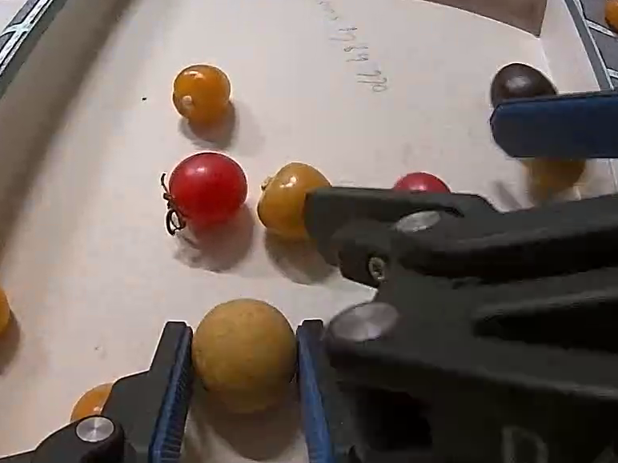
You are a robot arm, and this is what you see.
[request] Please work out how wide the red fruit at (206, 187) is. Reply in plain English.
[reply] It's about 0.023 m across.
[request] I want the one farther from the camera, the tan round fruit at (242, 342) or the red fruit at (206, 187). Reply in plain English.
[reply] The red fruit is more distant.
